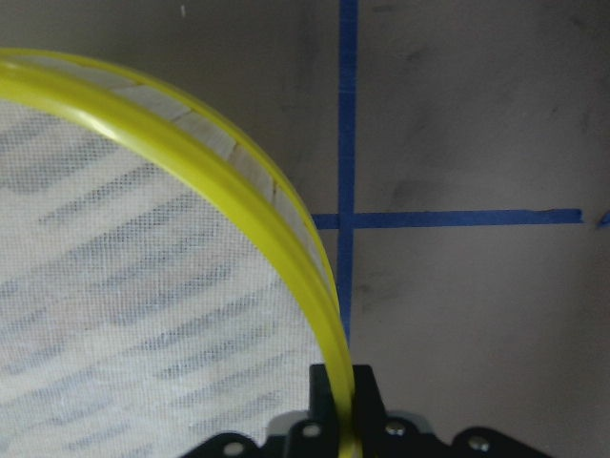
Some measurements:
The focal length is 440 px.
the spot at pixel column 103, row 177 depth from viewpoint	14 centimetres
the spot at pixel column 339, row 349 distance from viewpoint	12 centimetres
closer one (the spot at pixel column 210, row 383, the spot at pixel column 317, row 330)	the spot at pixel column 317, row 330
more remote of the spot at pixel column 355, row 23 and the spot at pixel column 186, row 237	the spot at pixel column 355, row 23
